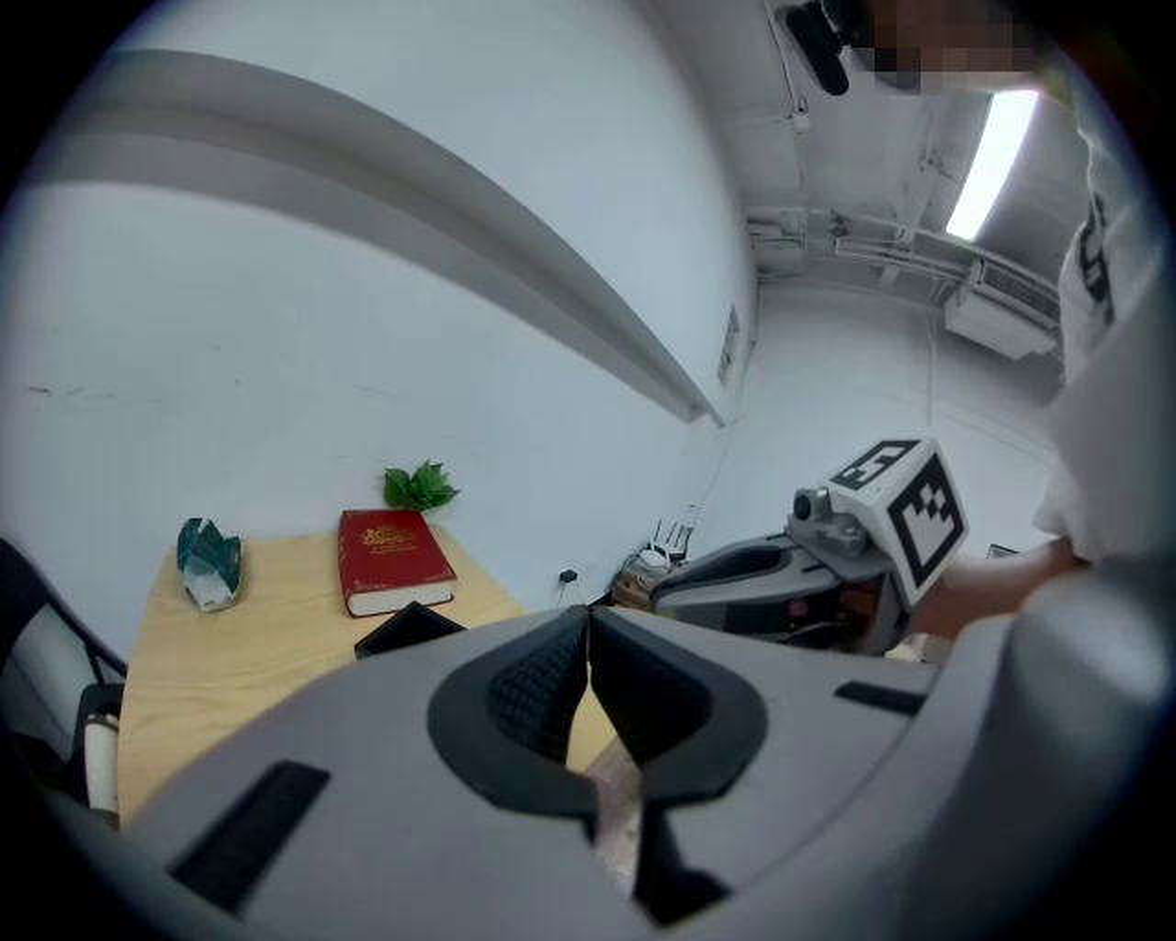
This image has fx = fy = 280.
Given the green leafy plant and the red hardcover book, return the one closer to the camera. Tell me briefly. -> The red hardcover book.
